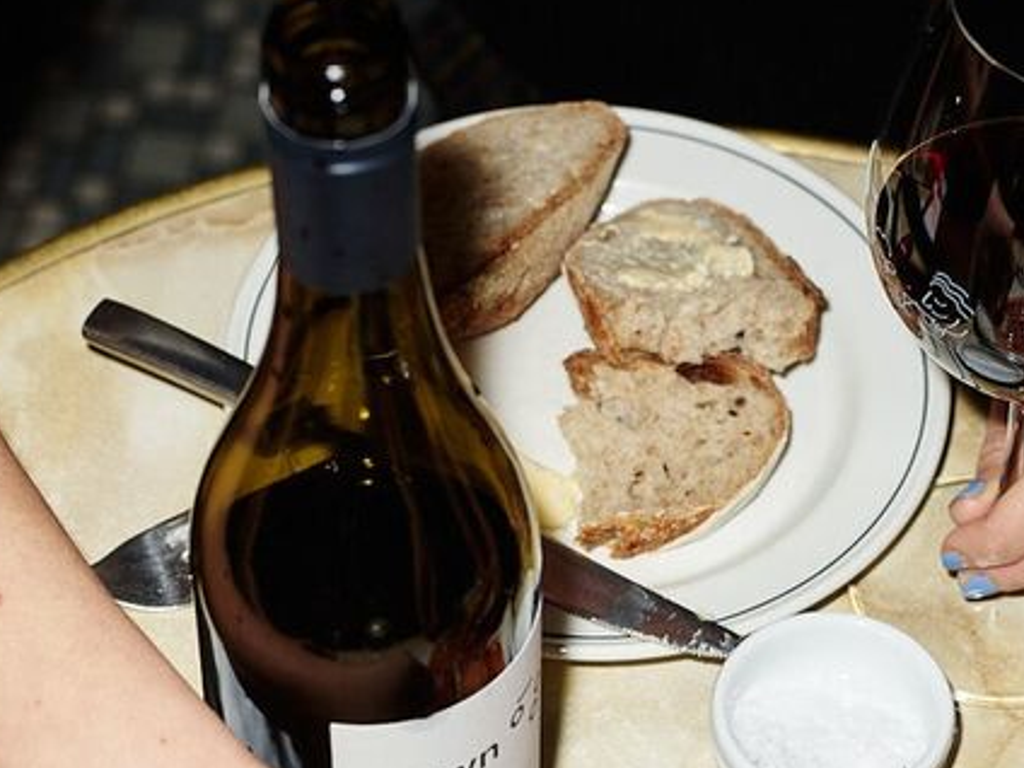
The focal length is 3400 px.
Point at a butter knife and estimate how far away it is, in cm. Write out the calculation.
Position in the image: (225, 385)
Endpoints: (85, 336), (728, 650)
Apparent size = sqrt((728 - 85)**2 + (650 - 336)**2) = 716 px
True size ~ 18.6 cm
Depth = focal length * true size / apparent size = 3400 * 18.6 / 716 = 88.3 cm
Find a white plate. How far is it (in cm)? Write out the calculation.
Position in the image: (827, 397)
Endpoints: (271, 242), (914, 508)
Apparent size = sqrt((914 - 271)**2 + (508 - 242)**2) = 696 px
True size ~ 19.1 cm
Depth = focal length * true size / apparent size = 3400 * 19.1 / 696 = 93.3 cm
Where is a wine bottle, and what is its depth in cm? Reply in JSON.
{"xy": [373, 493], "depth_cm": 76.7}
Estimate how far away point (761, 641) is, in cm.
87.5
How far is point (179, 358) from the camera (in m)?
0.906
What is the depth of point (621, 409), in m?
0.918
